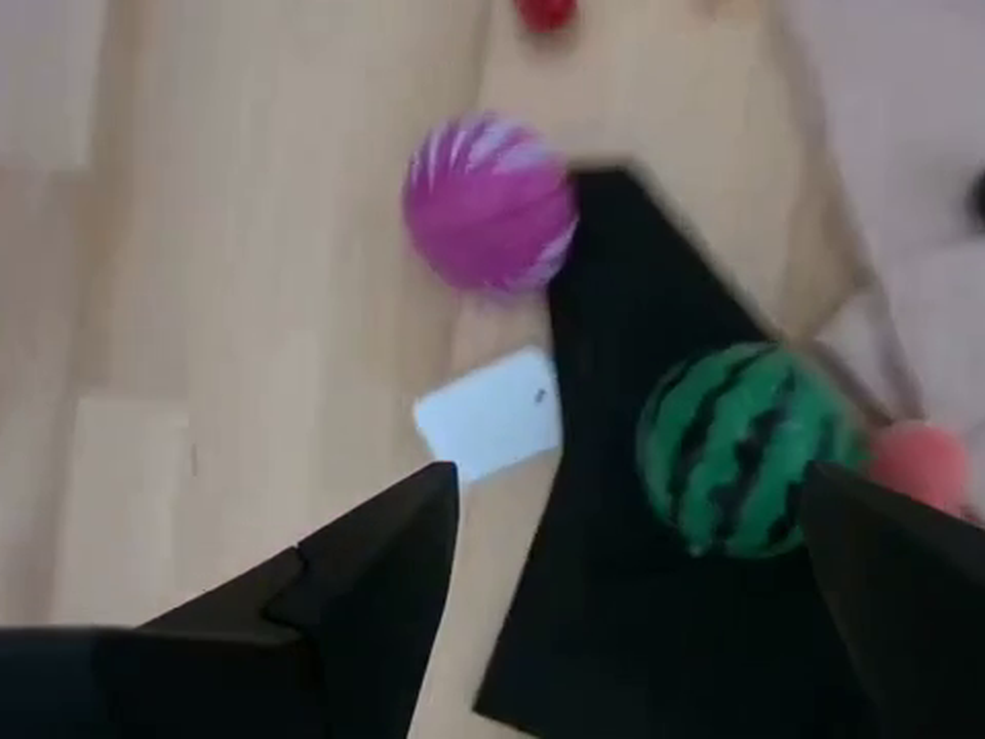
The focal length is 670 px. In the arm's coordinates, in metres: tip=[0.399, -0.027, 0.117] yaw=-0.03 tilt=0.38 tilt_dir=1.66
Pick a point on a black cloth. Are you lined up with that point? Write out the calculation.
Black cloth: pixel (661, 643)
Spot straight below the gripper: (625, 435)
Gap right in the image ≈ 0.012 m
Gap up in the image ≈ -0.072 m
Image right, in the arm's axes = (cos(yaw), sin(yaw)) = (cos(-0.03), sin(-0.03)) = (1.000, -0.030)
Image up, in the arm's axes = (-sin(yaw), cos(yaw)) = (0.030, 1.000)
Move = gap right · image right + gap up · image up = 0.012 · (1.000, -0.030) + (-0.072) · (0.030, 1.000) = (0.010, -0.072) m
New position = tip + move = (0.399, -0.027) + (0.010, -0.072) = (0.409, -0.099) m
Distance to move = √(0.010² + (-0.072)²) = 0.073 m
Lined up (within 0.02 m)? 0.073 ≥ 0.02, so no
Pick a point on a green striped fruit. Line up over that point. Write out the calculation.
Green striped fruit: pixel (743, 413)
Spot straight below the gripper: (625, 435)
Gap right in the image ≈ 0.030 m
Gap up in the image ≈ 0.010 m
Image right, in the arm's axes = (cos(yaw), sin(yaw)) = (cos(-0.03), sin(-0.03)) = (1.000, -0.030)
Image up, in the arm's axes = (-sin(yaw), cos(yaw)) = (0.030, 1.000)
Move = gap right · image right + gap up · image up = 0.030 · (1.000, -0.030) + 0.010 · (0.030, 1.000) = (0.030, 0.009) m
New position = tip + move = (0.399, -0.027) + (0.030, 0.009) = (0.429, -0.018) m
Distance to move = √(0.030² + 0.009²) = 0.031 m
Lined up already (within 0.02 m)? 0.031 ≥ 0.02, so no
